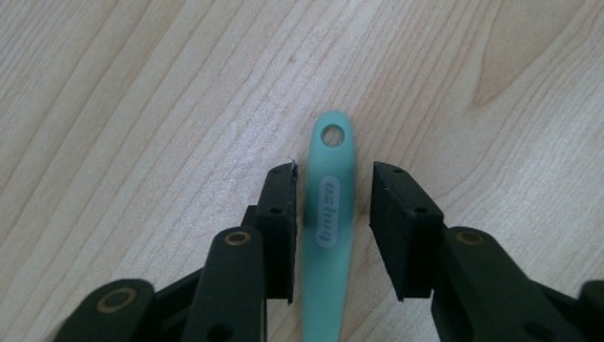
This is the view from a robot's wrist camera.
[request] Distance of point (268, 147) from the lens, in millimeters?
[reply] 115 millimeters
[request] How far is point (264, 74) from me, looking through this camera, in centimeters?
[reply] 11.4 centimeters
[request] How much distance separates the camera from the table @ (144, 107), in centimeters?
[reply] 11.6 centimeters
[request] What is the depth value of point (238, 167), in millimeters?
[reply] 116 millimeters
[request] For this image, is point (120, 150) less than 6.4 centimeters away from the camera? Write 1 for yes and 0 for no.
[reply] 0
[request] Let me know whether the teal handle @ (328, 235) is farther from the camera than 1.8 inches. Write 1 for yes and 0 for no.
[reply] 1
